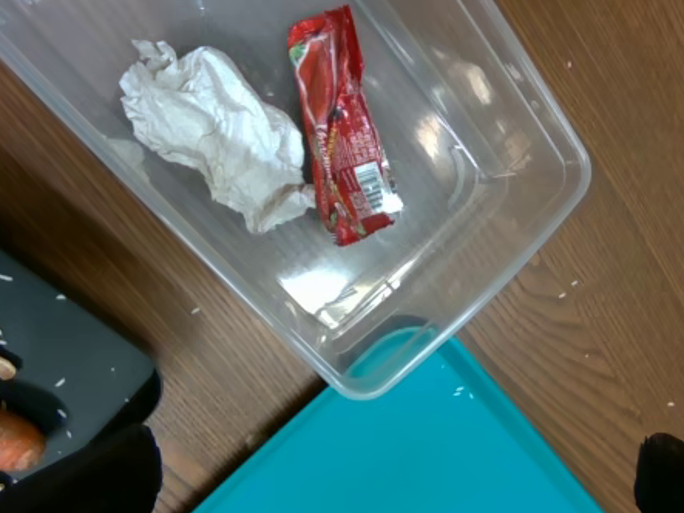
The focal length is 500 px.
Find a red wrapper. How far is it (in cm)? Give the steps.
Pixel: (358, 204)
Endpoints: (308, 135), (371, 119)
Apparent size = sqrt((371 - 308)^2 + (135 - 119)^2) = 65 px
Physical size: about 4.0 cm
Distance from the camera = focal length * physical size / apparent size = 500 * 4.0 / 65 = 30.8 cm
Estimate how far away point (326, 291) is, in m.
0.34
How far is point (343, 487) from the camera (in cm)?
36.5
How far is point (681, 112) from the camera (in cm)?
42.2
